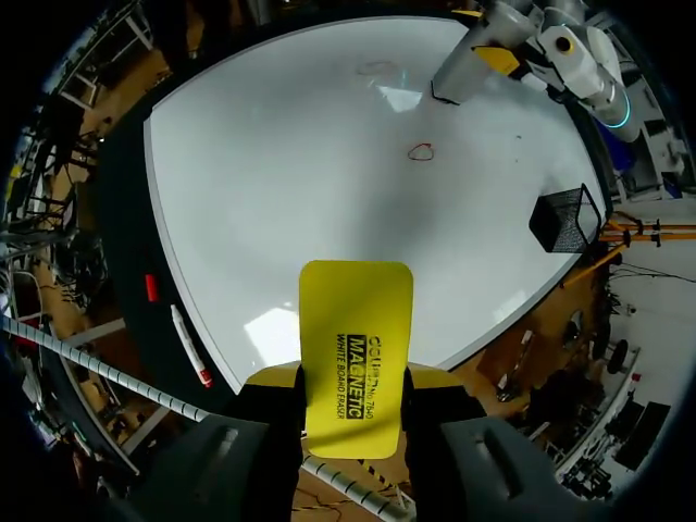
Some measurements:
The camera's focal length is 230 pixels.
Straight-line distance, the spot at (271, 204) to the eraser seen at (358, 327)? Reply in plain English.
distance from the spot at (271, 204) to the eraser seen at (358, 327) is roughly 20.4 centimetres
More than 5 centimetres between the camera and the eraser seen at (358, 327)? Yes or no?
yes
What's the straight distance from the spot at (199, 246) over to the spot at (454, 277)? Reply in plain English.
A string stretched from the spot at (199, 246) to the spot at (454, 277) would measure 31.7 centimetres.
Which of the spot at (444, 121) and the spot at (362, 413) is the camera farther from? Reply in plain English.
Of the pair the spot at (444, 121) and the spot at (362, 413), the one farther out is the spot at (444, 121).
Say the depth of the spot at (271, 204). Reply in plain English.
The spot at (271, 204) lies at roughly 24.2 centimetres from the camera.
